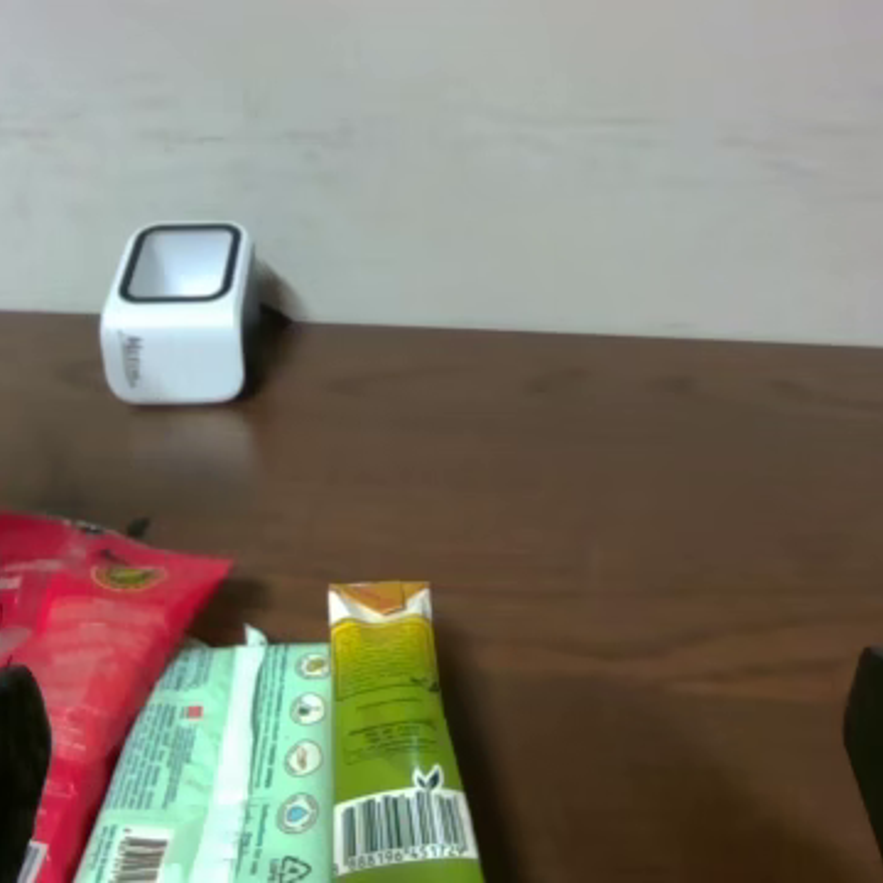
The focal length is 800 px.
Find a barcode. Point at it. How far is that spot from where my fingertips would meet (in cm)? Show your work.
Where the fingertips would meet: at (430, 730), depth: about 9.5 cm
Barcode: at (398, 825), depth: about 19.9 cm
Ahead = object depth - fingertip depth = 19.9 - 9.5 = 10.4 cm
Right of the fingertips: about -0.8 cm
Down from the fingertips: about 6.3 cm
Distance = sqrt(ahead^2 + right^2 + down^2) = sqrt(10.4^2 + (-0.8)^2 + 6.3^2) = 12.2 cm
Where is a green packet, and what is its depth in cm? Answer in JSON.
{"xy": [219, 793], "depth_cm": 24.8}
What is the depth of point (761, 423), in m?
0.493
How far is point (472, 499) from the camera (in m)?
0.425
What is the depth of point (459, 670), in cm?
32.2
